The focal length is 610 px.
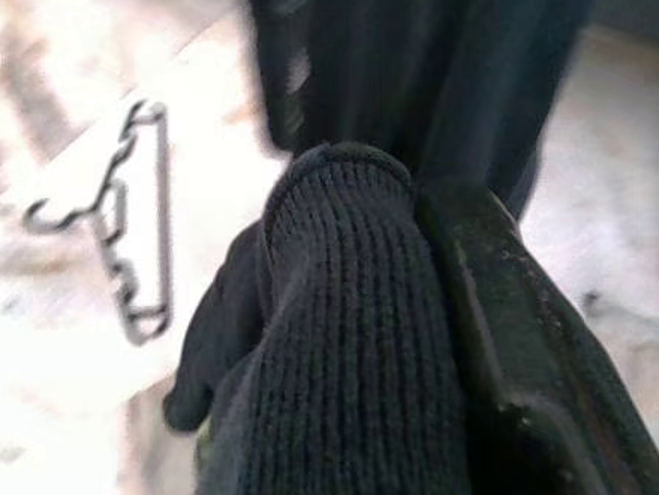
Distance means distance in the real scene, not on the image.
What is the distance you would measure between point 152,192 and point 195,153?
0.09 m

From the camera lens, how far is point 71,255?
769 millimetres

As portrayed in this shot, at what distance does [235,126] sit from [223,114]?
0.03 m

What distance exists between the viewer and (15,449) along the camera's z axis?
2.179 feet

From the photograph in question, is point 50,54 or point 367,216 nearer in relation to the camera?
point 367,216

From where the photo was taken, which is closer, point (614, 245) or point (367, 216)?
point (367, 216)

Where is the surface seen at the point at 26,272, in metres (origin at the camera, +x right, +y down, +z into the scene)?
(-0.387, 0.031, 0.756)

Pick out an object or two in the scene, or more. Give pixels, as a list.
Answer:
- dark knitted cloth (339, 369)

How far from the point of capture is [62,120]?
860mm

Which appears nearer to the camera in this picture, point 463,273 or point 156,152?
point 463,273

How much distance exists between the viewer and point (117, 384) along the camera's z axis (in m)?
0.70

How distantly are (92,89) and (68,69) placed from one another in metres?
0.06

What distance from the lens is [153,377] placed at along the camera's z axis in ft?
2.33

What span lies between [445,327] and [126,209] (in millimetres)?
799

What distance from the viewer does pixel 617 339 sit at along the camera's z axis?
79.9 centimetres

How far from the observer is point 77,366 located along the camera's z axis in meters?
0.71

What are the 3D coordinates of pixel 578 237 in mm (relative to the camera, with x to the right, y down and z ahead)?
(346, -14, 852)

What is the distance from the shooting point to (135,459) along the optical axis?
671 mm
